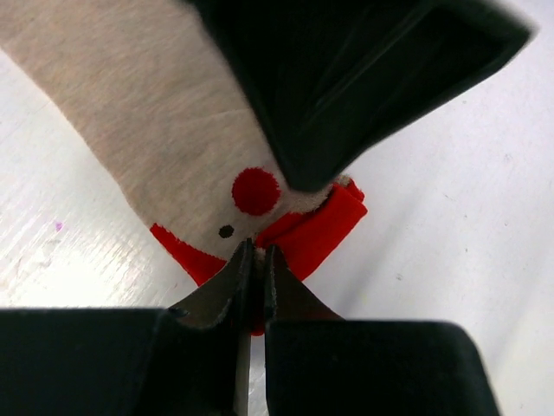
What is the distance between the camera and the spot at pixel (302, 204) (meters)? 0.152
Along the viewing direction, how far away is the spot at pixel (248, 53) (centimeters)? 7.5
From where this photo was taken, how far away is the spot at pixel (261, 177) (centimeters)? 15.3
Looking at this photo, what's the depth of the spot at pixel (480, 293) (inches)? 7.5
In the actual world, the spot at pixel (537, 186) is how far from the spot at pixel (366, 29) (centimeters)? 19.3
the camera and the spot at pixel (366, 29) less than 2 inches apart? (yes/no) no
